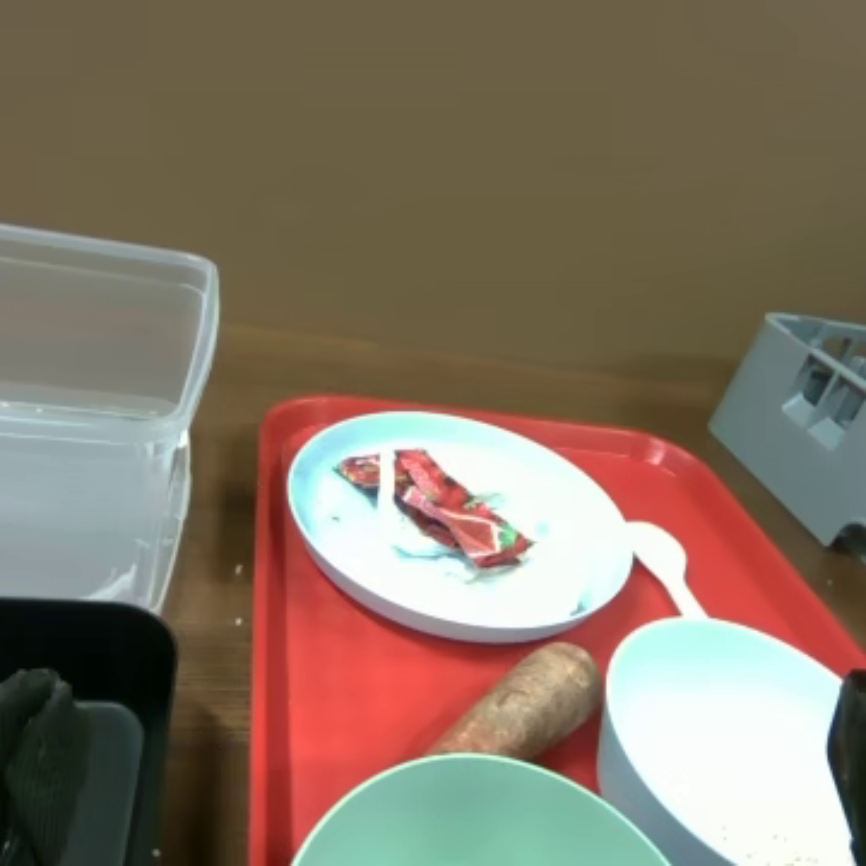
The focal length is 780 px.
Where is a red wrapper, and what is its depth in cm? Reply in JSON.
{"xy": [453, 518], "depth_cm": 38.6}
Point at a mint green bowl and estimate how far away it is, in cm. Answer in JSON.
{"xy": [460, 809], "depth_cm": 24.2}
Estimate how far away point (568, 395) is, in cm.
61.9
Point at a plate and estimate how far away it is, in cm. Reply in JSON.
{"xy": [513, 604], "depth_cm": 37.7}
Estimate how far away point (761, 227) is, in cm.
64.6
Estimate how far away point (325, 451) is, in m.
0.438
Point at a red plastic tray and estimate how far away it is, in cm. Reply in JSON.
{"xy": [369, 684], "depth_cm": 32.1}
